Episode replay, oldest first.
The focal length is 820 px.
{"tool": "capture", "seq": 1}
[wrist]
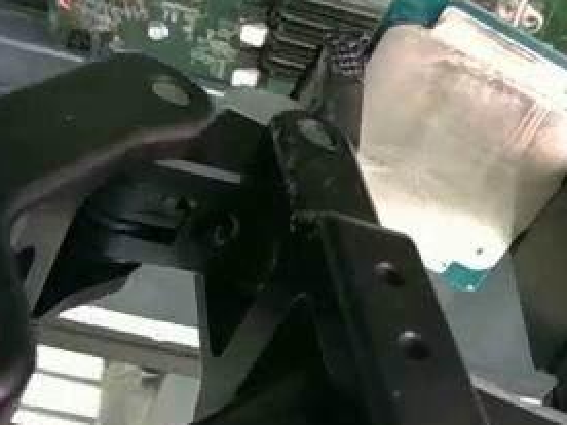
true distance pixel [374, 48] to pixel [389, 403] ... 0.080 m.
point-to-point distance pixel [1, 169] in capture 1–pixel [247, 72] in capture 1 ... 0.257 m.
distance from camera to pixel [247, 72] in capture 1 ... 0.334 m.
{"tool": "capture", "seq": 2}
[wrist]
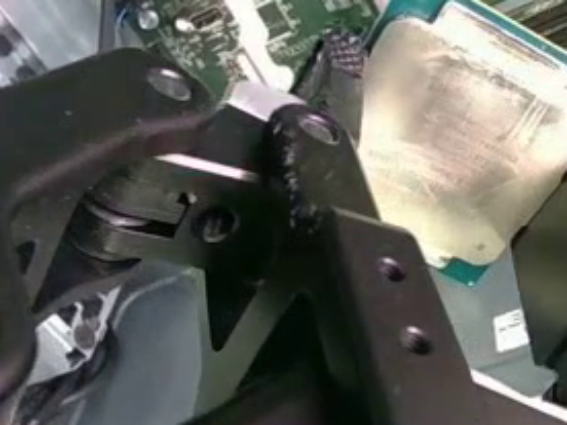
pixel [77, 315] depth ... 0.347 m.
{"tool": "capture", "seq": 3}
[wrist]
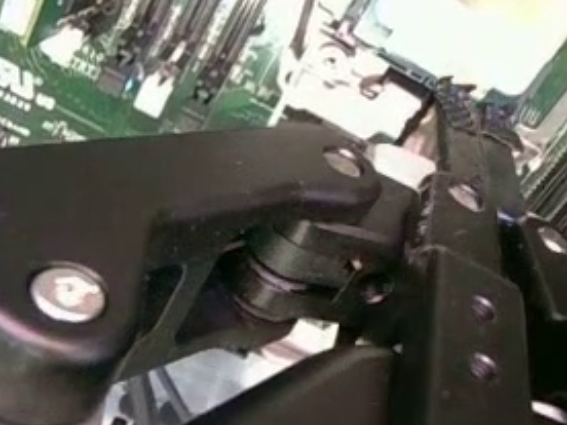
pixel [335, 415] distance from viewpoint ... 0.077 m.
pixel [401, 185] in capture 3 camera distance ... 0.130 m.
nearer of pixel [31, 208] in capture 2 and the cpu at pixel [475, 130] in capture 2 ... Pixel [31, 208] in capture 2.
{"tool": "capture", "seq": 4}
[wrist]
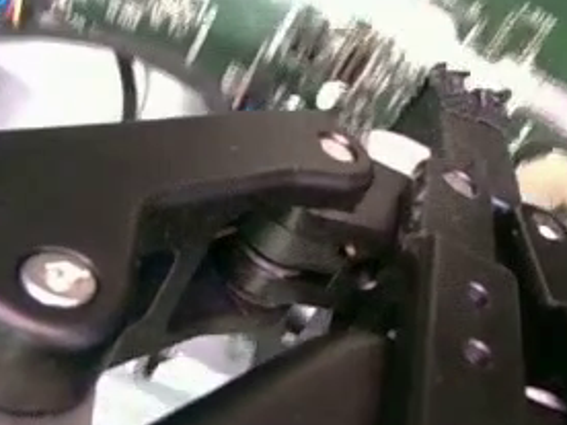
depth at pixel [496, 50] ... 0.207 m.
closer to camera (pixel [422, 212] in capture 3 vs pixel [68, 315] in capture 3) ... Pixel [68, 315] in capture 3.
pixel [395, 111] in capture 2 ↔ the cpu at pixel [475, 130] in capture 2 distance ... 0.015 m.
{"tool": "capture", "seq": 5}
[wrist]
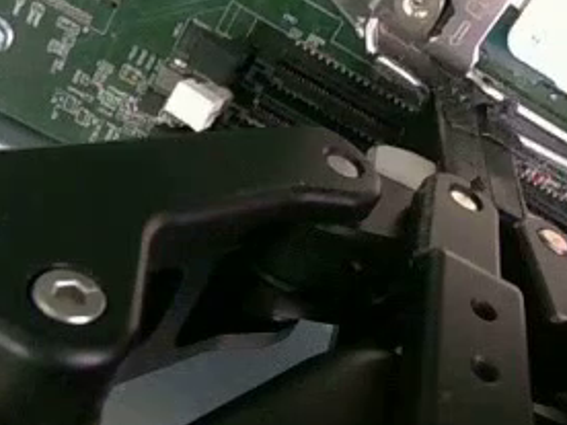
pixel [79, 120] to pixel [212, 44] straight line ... 0.043 m.
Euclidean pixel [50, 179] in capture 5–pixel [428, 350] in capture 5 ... 0.042 m.
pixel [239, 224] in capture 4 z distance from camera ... 0.110 m.
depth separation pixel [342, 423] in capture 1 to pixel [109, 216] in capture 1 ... 0.031 m.
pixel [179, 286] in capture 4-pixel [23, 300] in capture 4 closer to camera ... Pixel [23, 300] in capture 4.
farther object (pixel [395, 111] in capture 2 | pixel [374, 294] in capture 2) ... Pixel [395, 111] in capture 2.
